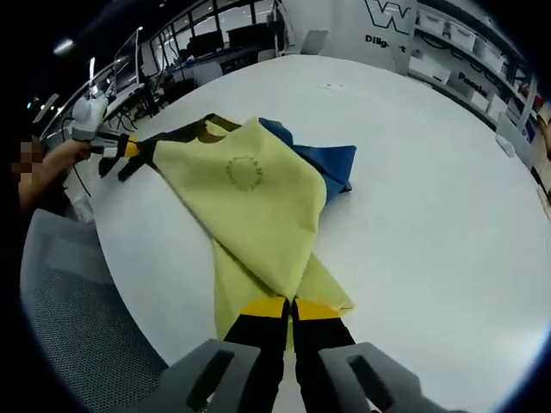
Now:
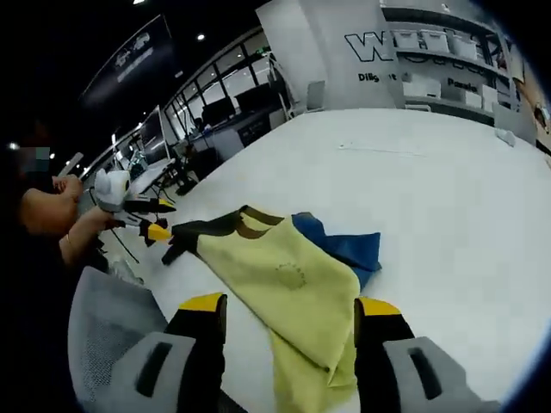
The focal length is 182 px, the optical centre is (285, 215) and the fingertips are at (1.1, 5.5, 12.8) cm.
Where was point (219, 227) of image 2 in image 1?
[180, 135]
